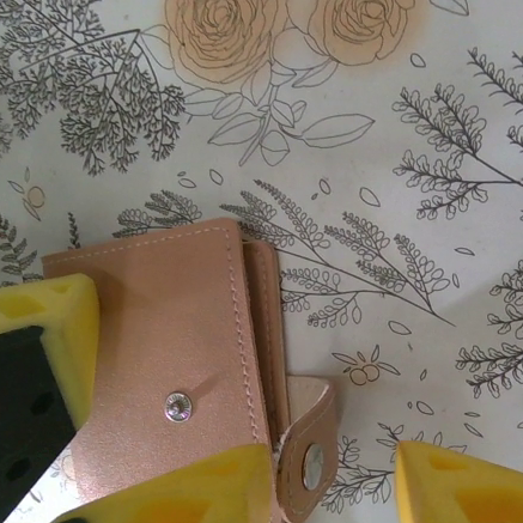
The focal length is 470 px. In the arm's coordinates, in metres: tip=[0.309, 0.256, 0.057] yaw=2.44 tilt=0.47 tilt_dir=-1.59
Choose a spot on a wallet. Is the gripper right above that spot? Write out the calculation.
Wallet: pixel (195, 385)
Where the gripper would land: (378, 398)
Offset right in the image: about -0.053 m
Offset up in the image: about 0.004 m
Image right, in the arm's axes = (cos(yaw), sin(yaw)) = (cos(2.44), sin(2.44)) = (-0.764, 0.645)
Image up, in the arm's axes = (-sin(yaw), cos(yaw)) = (-0.645, -0.764)
Move = offset right * image right + offset up * image up = -0.053 * (-0.764, 0.645) + 0.004 * (-0.645, -0.764) = (0.038, -0.037) m
New position = tip + move = (0.309, 0.256) + (0.038, -0.037) = (0.347, 0.219) m
Length of the move = sqrt(0.038^2 + (-0.037)^2) = 0.053 m
Lined up (within 0.02 m)? 0.053 >= 0.02, so no
